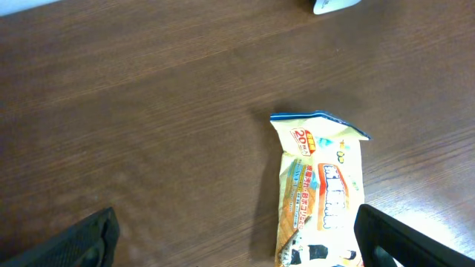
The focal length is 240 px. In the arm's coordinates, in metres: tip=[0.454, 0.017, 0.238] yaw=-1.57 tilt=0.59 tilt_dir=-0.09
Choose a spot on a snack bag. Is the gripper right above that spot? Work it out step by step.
Snack bag: pixel (323, 193)
Where the gripper would land: (227, 180)
Offset right in the image ≈ 0.116 m
Offset up in the image ≈ -0.012 m
Image right, in the arm's axes = (cos(yaw), sin(yaw)) = (cos(-1.57), sin(-1.57)) = (0.001, -1.000)
Image up, in the arm's axes = (-sin(yaw), cos(yaw)) = (1.000, 0.001)
Move = offset right × image right + offset up × image up = 0.116 × (0.001, -1.000) + (-0.012) × (1.000, 0.001) = (-0.012, -0.116) m
Target = tip + move = (0.454, 0.017) + (-0.012, -0.116) = (0.442, -0.099) m
Distance to move = √((-0.012)² + (-0.116)²) = 0.117 m
Lined up (within 0.02 m)? 0.117 ≥ 0.02, so no
